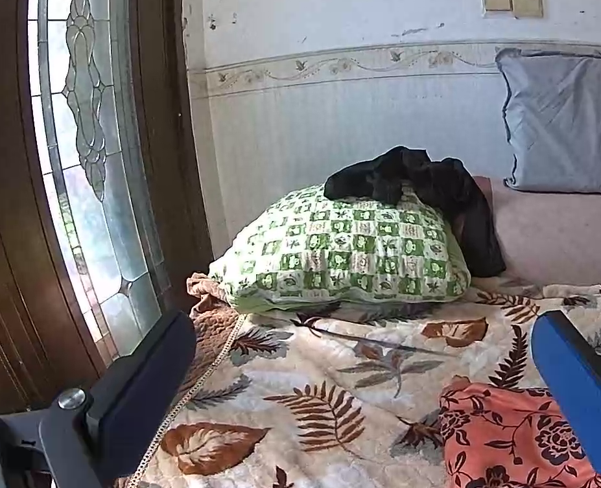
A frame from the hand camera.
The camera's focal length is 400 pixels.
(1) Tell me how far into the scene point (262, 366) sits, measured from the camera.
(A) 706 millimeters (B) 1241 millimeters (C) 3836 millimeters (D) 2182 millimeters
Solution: A
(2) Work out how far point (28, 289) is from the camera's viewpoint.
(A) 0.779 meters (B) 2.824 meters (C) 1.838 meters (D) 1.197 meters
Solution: A
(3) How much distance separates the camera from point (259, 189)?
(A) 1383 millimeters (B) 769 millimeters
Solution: A
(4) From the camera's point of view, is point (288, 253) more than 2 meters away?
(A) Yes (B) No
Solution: B
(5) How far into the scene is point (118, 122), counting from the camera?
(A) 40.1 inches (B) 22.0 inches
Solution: A
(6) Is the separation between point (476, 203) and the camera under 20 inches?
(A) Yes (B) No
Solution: B
